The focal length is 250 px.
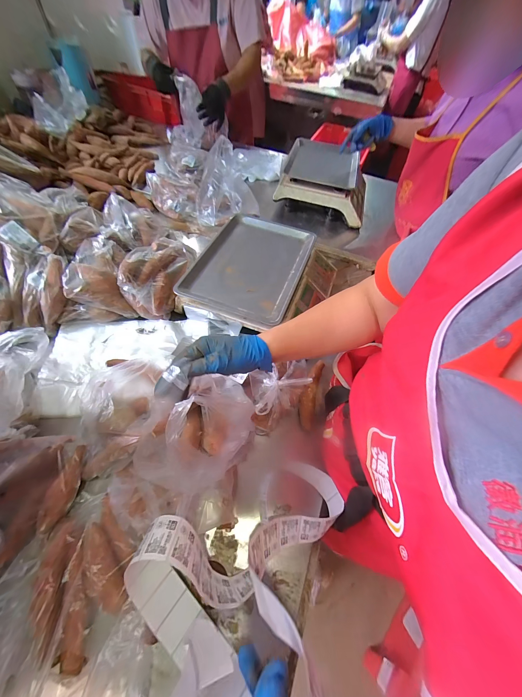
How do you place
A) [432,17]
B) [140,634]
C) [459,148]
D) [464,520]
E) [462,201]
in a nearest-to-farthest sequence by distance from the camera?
[464,520], [462,201], [140,634], [459,148], [432,17]

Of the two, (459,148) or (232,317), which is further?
(459,148)

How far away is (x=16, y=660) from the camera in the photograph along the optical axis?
272mm

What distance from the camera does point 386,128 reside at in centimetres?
83.6

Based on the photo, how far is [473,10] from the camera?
0.477 metres

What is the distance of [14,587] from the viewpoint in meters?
0.310

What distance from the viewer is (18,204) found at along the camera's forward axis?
0.563 m

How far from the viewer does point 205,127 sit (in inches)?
40.57

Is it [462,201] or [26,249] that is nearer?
[462,201]

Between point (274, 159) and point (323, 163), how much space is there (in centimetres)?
31.7

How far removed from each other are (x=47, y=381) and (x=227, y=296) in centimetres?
39.8

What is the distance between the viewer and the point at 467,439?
0.172 meters

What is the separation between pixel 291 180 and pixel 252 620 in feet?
3.419

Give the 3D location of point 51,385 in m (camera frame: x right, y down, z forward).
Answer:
(-0.416, 0.073, 0.501)

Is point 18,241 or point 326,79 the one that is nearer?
point 18,241

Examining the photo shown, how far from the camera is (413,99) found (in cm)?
196.0

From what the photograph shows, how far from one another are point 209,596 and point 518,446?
0.359 meters

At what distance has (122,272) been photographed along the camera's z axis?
53.2 centimetres

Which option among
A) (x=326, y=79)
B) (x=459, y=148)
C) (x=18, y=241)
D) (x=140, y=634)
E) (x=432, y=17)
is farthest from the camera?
(x=326, y=79)

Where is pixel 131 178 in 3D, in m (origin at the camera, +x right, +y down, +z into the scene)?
(-0.493, -0.645, 0.960)

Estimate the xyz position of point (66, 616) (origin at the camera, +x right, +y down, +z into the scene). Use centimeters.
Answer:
(-23.6, 32.5, 30.8)

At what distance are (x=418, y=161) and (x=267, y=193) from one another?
51.6 cm

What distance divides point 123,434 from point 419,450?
1.309ft
